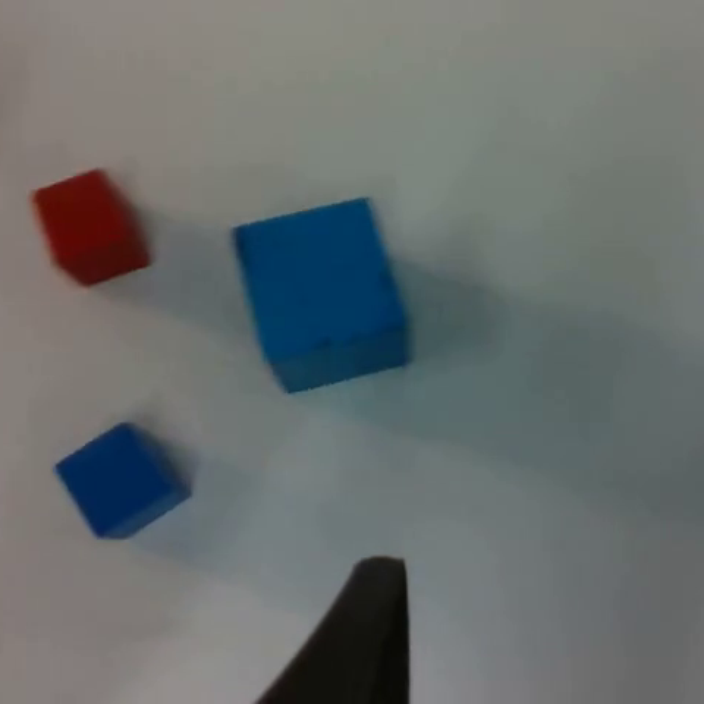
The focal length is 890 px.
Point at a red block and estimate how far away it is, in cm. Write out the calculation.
Location: (88, 223)
Edges: (73, 176), (108, 278)
Size in pixels = √((108 − 73)² + (278 − 176)²) = 108 px
Actual size ≈ 3.9 cm
Depth = focal length × actual size / size in pixels = 890 × 3.9 / 108 = 32.1 cm
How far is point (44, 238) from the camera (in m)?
0.349
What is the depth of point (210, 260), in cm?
35.0
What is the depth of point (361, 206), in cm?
30.4
